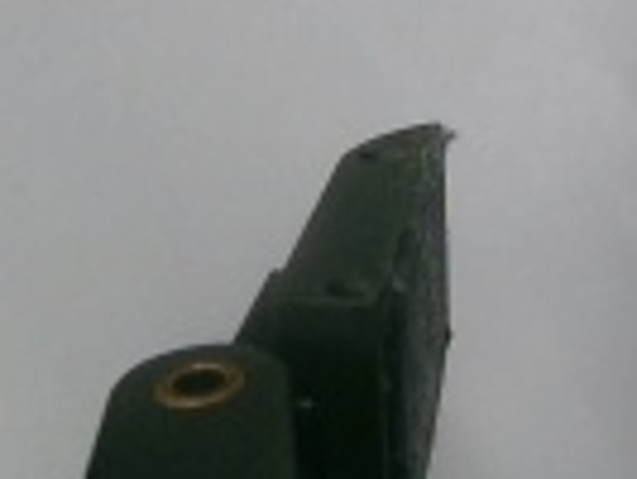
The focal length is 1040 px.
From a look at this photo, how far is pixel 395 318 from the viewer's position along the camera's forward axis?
0.251ft

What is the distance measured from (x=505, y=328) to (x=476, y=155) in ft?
0.105

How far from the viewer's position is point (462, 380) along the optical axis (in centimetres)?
16.5

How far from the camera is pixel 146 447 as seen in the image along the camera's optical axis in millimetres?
67

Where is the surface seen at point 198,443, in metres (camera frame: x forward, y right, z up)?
(0.067, -0.007, -0.012)

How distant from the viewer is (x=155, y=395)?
0.234 feet

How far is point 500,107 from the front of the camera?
181 millimetres

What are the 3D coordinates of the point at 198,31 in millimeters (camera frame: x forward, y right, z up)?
(217, -23, 42)

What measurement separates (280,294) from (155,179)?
134mm

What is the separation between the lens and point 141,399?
0.071m

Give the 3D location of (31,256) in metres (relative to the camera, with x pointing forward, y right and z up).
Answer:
(0.210, -0.052, -0.002)

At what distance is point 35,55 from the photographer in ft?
0.762

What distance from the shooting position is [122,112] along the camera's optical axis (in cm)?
21.6

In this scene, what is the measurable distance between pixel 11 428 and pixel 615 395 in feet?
0.344

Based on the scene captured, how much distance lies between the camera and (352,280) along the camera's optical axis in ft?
0.250
